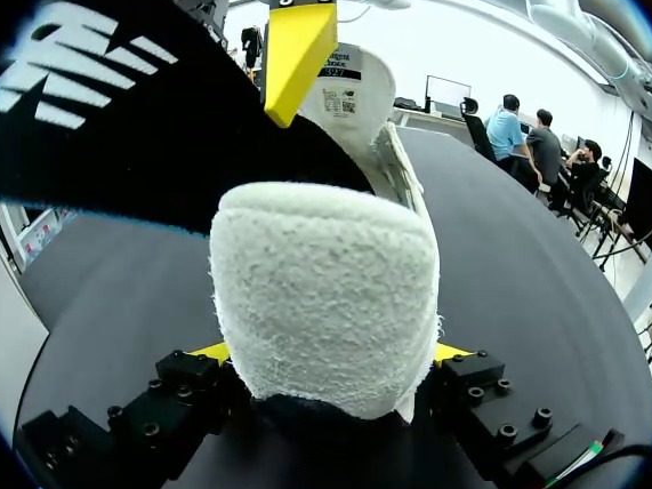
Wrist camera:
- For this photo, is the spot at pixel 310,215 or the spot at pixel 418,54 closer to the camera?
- the spot at pixel 310,215
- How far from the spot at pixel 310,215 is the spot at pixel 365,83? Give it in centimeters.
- 13.3 cm
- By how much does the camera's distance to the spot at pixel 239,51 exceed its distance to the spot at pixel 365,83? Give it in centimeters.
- 233.5 cm
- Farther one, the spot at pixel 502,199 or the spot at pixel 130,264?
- the spot at pixel 502,199
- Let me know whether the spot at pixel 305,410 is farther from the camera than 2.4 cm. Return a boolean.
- true
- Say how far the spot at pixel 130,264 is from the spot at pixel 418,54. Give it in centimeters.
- 337.2 cm
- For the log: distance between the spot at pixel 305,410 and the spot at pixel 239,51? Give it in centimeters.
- 389.9 cm
